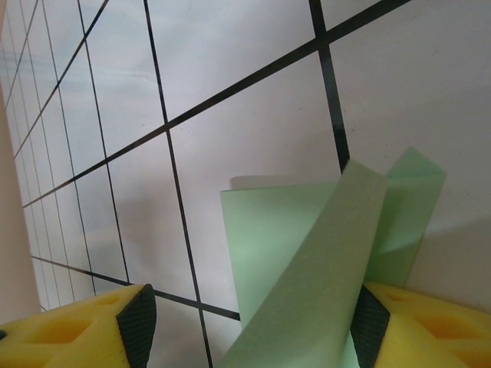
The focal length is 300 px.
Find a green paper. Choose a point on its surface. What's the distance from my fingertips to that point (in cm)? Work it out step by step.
Where the fingertips would meet: at (251, 298), depth: about 9.3 cm
Green paper: at (299, 327), depth: about 8.1 cm
Ahead = object depth - fingertip depth = 8.1 - 9.3 = -1.2 cm
Right of the fingertips: about 1.3 cm
Down from the fingertips: about 0.3 cm
Distance = sqrt(ahead^2 + right^2 + down^2) = sqrt((-1.2)^2 + 1.3^2 + 0.3^2) = 1.8 cm
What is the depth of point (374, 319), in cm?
7.6
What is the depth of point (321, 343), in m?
0.083
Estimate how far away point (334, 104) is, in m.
0.094
